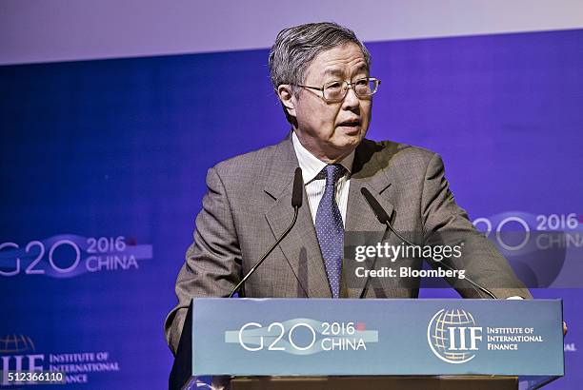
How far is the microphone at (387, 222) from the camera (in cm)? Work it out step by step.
Opposite edges: (360, 189), (494, 299)
True size across the line of sight: about 44.5 cm
Size in the image = sqrt((494 - 360)^2 + (299 - 189)^2) = 173 px
Focal length: about 1850 px
Depth = focal length * true size / size in the image = 1850 * 44.5 / 173 = 475.9 cm
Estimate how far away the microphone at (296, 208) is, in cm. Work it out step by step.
Opposite edges: (300, 168), (231, 297)
True size across the line of sight: about 37.4 cm
Size in the image = sqrt((300 - 231)^2 + (297 - 168)^2) = 146 px
Depth = focal length * true size / size in the image = 1850 * 37.4 / 146 = 473.9 cm
